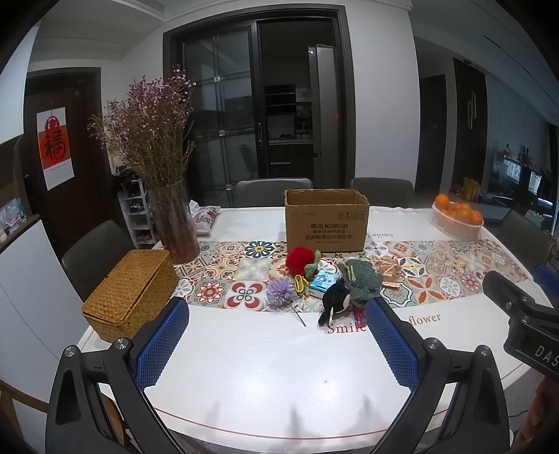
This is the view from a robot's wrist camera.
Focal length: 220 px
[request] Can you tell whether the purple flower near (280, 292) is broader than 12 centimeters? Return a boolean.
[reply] false
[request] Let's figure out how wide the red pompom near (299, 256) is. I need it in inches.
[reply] 2.7
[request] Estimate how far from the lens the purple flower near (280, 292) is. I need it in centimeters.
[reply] 43.0
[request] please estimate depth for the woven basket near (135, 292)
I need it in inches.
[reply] 14.6
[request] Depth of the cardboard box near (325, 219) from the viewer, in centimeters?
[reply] 56.1
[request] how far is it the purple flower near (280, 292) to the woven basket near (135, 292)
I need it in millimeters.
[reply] 312
